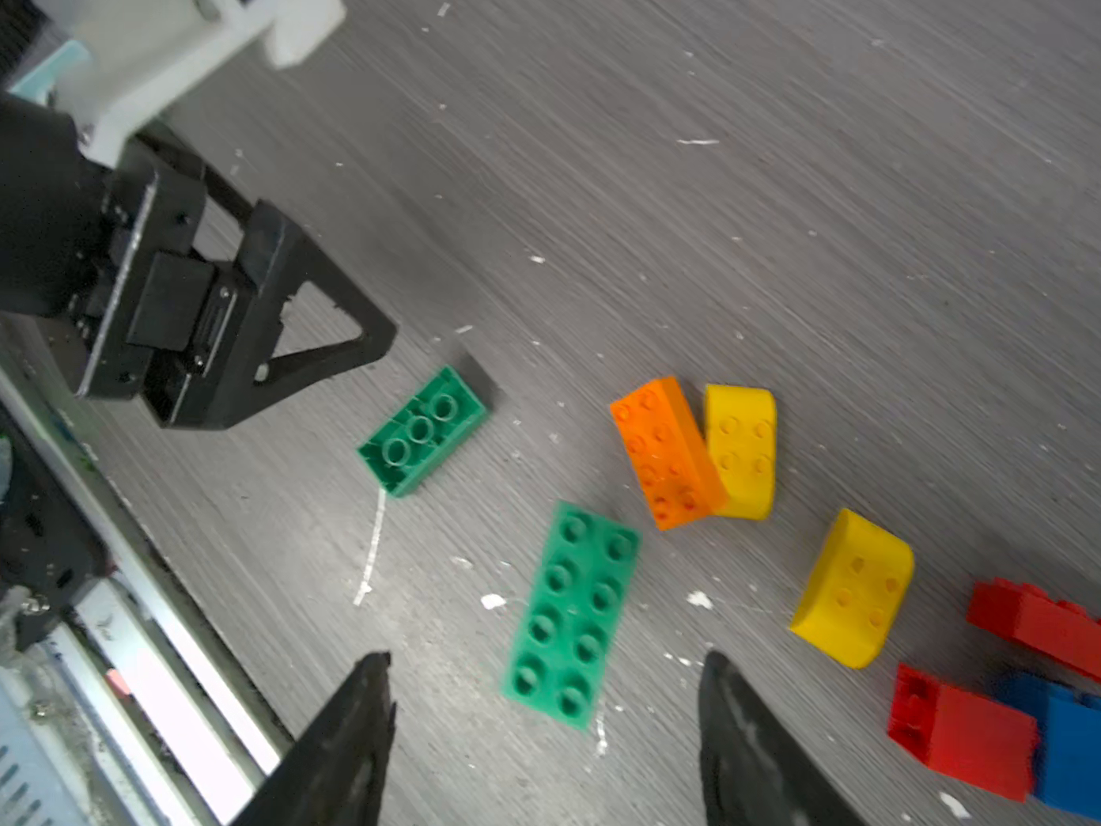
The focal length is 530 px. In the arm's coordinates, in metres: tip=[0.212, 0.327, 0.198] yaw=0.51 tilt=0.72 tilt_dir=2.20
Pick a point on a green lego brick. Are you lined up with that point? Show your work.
Green lego brick: pixel (556, 671)
Where the gripper would land if it went straight down: (583, 603)
Error right in the image: about -0.009 m
Error up in the image: about -0.021 m
Image right, in the arm's axes = (cos(yaw), sin(yaw)) = (cos(0.51), sin(0.51)) = (0.873, 0.488)
Image up, in the arm's axes = (-sin(yaw), cos(yaw)) = (-0.488, 0.873)
Move = error right * image right + error up * image up = -0.009 * (0.873, 0.488) + (-0.021) * (-0.488, 0.873) = (0.002, -0.023) m
Target = tip + move = (0.212, 0.327) + (0.002, -0.023) = (0.214, 0.304) m
Length of the move = sqrt(0.002^2 + (-0.023)^2) = 0.023 m
Lined up (within 0.02 m)? 0.023 >= 0.02, so no
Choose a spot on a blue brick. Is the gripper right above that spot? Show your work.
Blue brick: pixel (1083, 759)
Where the gripper would land if it went straight down: (583, 603)
Error right in the image: about 0.198 m
Error up in the image: about -0.060 m
Image right, in the arm's axes = (cos(yaw), sin(yaw)) = (cos(0.51), sin(0.51)) = (0.873, 0.488)
Image up, in the arm's axes = (-sin(yaw), cos(yaw)) = (-0.488, 0.873)
Move = error right * image right + error up * image up = 0.198 * (0.873, 0.488) + (-0.060) * (-0.488, 0.873) = (0.202, 0.044) m
Target = tip + move = (0.212, 0.327) + (0.202, 0.044) = (0.414, 0.371) m
Length of the move = sqrt(0.202^2 + 0.044^2) = 0.207 m
Lined up (within 0.02 m)? 0.207 >= 0.02, so no
